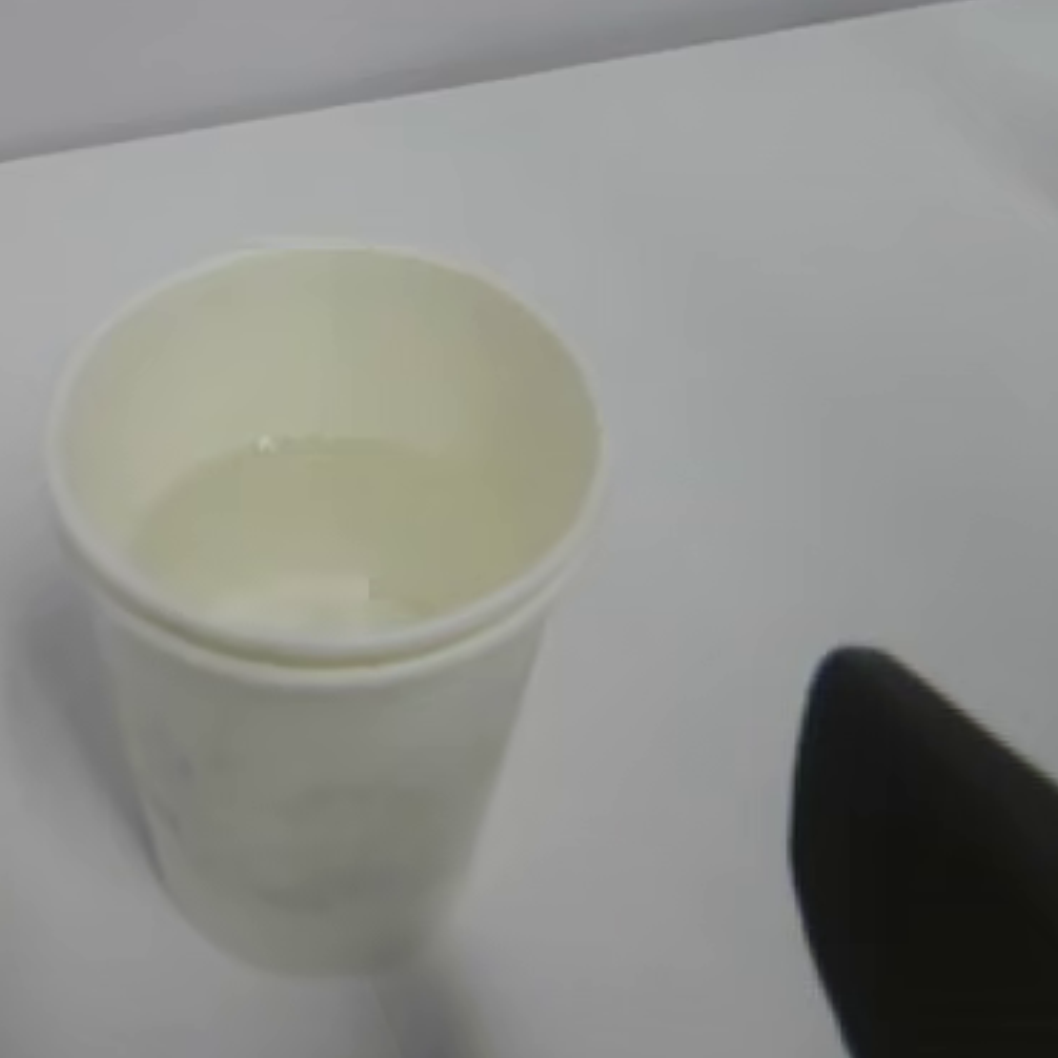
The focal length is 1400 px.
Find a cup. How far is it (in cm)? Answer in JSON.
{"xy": [327, 453], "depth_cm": 22.5}
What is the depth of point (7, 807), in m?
0.225
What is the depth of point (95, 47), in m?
0.384
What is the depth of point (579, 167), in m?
0.394
